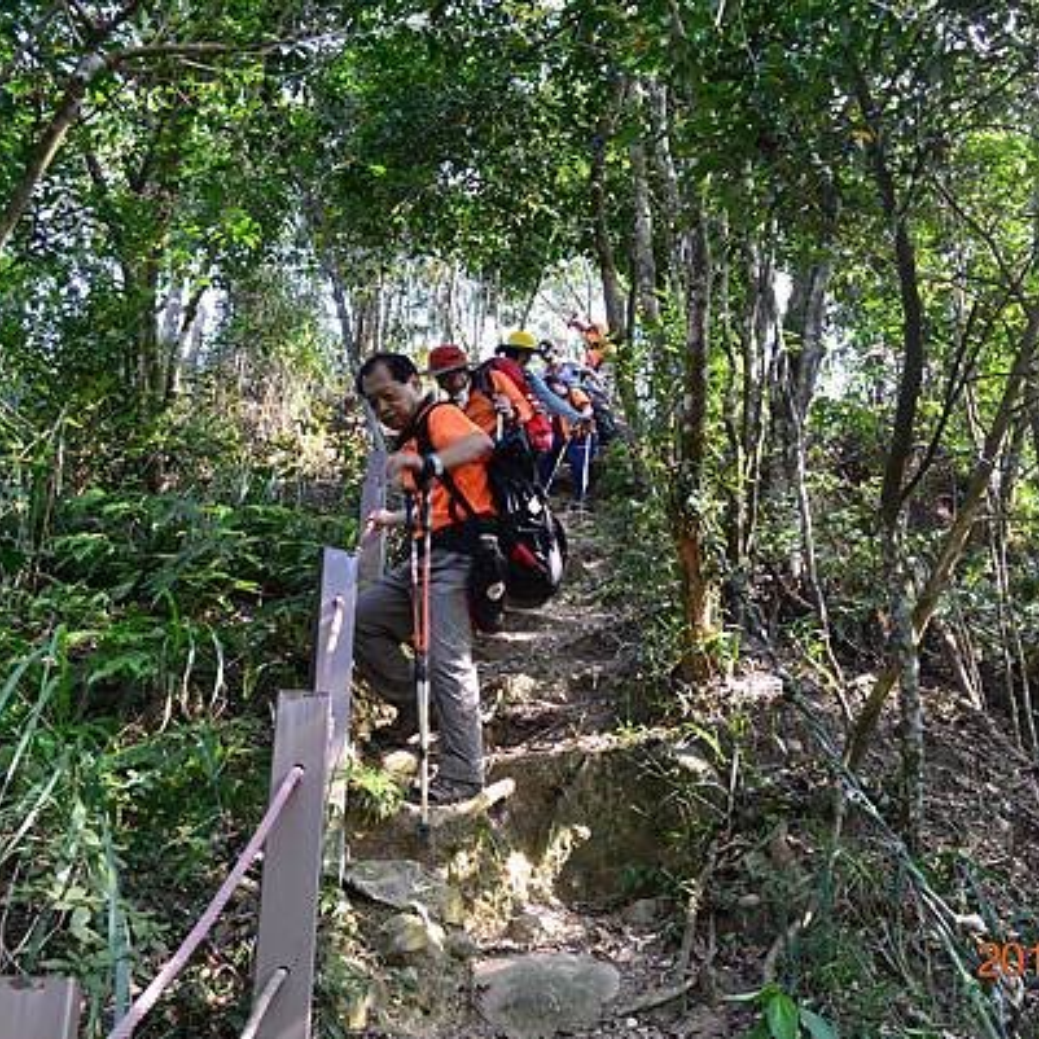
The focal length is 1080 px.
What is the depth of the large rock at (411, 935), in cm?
355.3
